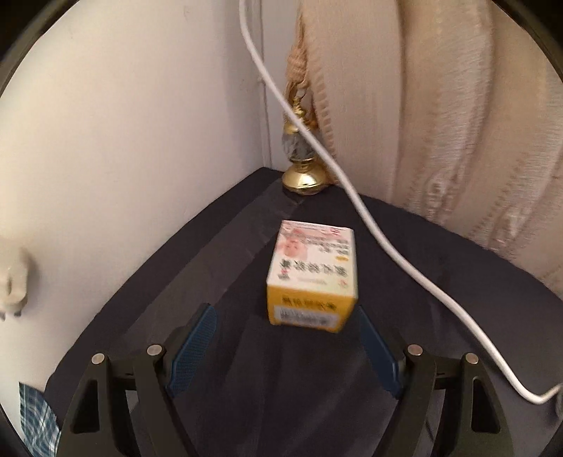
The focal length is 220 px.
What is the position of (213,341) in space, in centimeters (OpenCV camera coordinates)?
(-4.5, 6.0, 12.2)

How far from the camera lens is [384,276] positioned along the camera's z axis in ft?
0.504

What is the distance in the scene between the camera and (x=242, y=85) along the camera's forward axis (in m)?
0.180

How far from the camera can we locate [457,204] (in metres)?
0.160

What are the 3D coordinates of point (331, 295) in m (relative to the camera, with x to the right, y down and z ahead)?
(0.022, 0.023, 0.099)

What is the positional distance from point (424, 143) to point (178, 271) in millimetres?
232

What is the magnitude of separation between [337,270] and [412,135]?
0.138 metres

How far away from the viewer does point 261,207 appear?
21.4cm

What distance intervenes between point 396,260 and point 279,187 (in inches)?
5.76

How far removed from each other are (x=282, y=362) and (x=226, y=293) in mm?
62

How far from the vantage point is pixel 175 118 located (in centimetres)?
14.2

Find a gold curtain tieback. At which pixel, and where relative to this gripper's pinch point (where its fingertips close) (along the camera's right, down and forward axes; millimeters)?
(303, 176), offset (20, -109, 86)

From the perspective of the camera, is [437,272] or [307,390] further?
[437,272]

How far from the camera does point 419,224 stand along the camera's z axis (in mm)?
190

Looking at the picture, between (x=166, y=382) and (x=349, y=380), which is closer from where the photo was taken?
(x=166, y=382)

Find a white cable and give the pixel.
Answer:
(369, 218)

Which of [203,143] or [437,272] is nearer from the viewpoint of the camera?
[437,272]

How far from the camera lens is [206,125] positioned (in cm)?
17.0

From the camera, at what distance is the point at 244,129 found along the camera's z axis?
213mm
